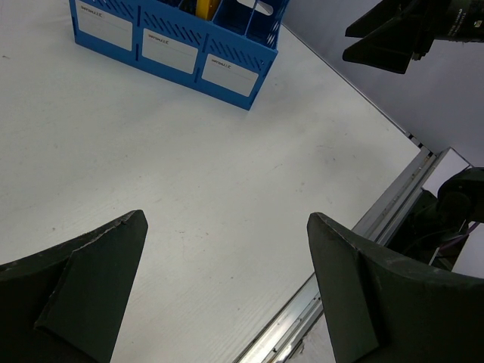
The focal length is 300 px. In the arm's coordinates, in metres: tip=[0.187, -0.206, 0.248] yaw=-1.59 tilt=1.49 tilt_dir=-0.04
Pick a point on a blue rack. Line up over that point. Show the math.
Blue rack: pixel (222, 57)
Spot straight below the gripper: (164, 310)
Gap right in the image ≈ 0.025 m
Gap up in the image ≈ 0.356 m
Image right, in the arm's axes = (cos(yaw), sin(yaw)) = (cos(-1.59), sin(-1.59)) = (-0.019, -1.000)
Image up, in the arm's axes = (-sin(yaw), cos(yaw)) = (1.000, -0.019)
Move = gap right × image right + gap up × image up = 0.025 × (-0.019, -1.000) + 0.356 × (1.000, -0.019) = (0.356, -0.032) m
Goal = tip + move = (0.187, -0.206) + (0.356, -0.032) = (0.543, -0.238) m
Length of the move = √(0.356² + (-0.032)²) = 0.357 m
Already lined up (within 0.02 m)? 0.357 ≥ 0.02, so no
